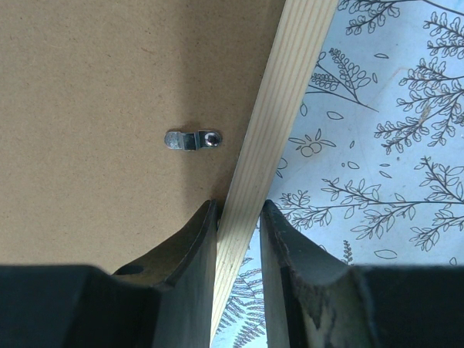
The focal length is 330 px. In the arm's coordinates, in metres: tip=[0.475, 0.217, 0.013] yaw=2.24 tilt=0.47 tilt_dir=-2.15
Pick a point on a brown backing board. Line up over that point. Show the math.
Brown backing board: pixel (65, 65)
Where the gripper would land: (238, 206)
Offset right in the picture ≈ -0.068 m
Offset up in the picture ≈ 0.060 m
Picture right, in the arm's axes = (cos(yaw), sin(yaw)) = (cos(2.24), sin(2.24)) = (-0.620, 0.784)
Picture up, in the arm's axes = (-sin(yaw), cos(yaw)) = (-0.784, -0.620)
Move = offset right × picture right + offset up × picture up = -0.068 × (-0.620, 0.784) + 0.060 × (-0.784, -0.620) = (-0.005, -0.091) m
Target = tip + move = (0.475, 0.217) + (-0.005, -0.091) = (0.470, 0.126) m
Distance to move = √((-0.005)² + (-0.091)²) = 0.091 m
Lined up before the move (within 0.02 m)? 0.091 ≥ 0.02, so no
